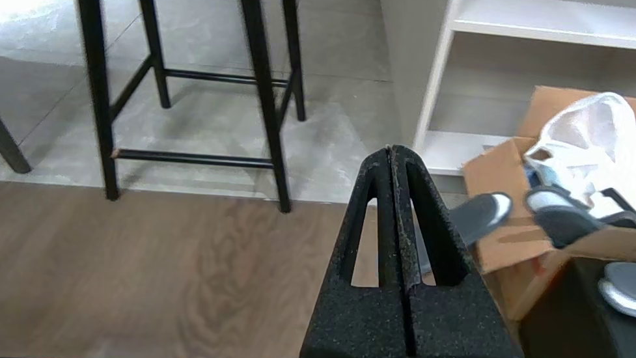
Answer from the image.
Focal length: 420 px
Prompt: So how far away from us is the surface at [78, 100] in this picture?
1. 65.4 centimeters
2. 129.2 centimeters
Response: 2

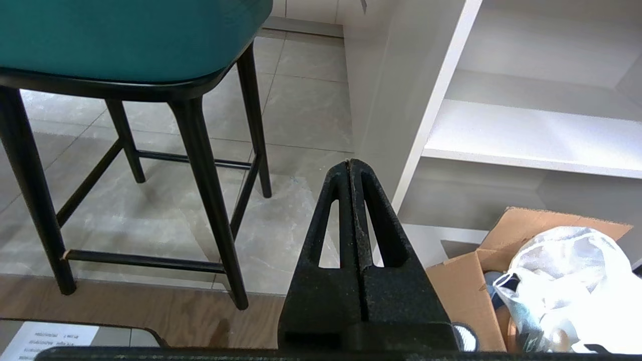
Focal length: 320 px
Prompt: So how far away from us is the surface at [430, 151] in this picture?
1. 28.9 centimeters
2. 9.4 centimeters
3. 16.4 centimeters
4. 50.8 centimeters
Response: 4

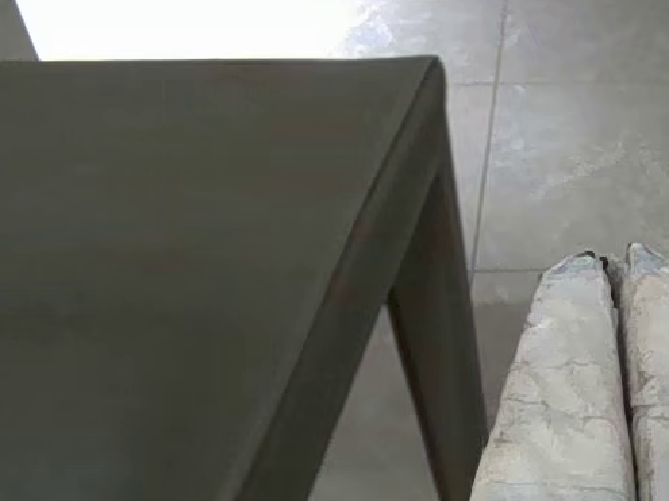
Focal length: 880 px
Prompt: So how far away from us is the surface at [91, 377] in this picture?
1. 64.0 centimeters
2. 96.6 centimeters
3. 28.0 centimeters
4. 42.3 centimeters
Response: 3

